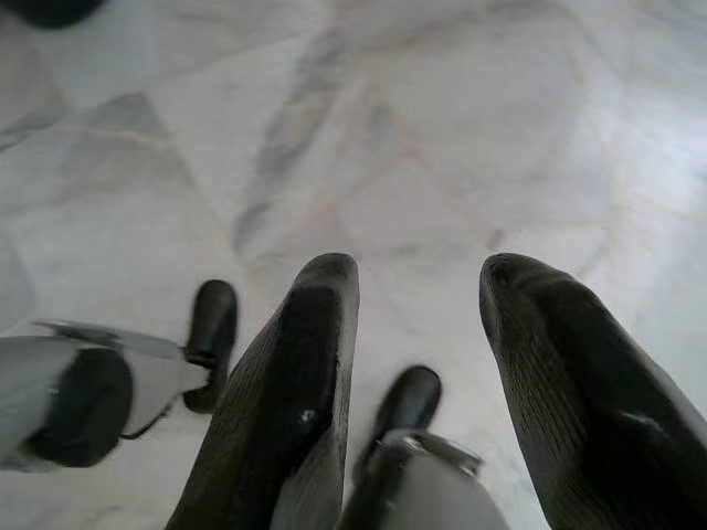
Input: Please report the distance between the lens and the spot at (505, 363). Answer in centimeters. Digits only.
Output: 8.8
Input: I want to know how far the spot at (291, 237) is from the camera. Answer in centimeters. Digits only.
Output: 64.2
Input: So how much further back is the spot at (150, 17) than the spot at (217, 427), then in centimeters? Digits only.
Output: 77.7
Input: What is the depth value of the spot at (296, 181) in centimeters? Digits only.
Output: 64.9
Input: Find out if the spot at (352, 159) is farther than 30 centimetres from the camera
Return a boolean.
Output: true
